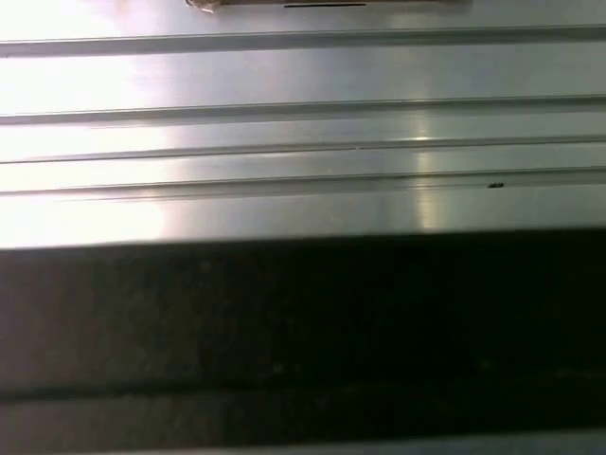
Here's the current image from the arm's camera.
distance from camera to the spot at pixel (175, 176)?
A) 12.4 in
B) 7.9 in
B) 7.9 in
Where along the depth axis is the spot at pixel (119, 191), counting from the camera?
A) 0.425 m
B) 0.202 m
B) 0.202 m
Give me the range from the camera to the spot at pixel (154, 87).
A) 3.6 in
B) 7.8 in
B) 7.8 in
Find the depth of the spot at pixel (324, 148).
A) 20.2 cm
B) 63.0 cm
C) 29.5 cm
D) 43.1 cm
A) 20.2 cm
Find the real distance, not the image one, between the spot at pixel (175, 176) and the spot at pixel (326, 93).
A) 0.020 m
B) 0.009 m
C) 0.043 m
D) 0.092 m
D) 0.092 m
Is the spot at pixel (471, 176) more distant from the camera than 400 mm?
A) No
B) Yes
A) No
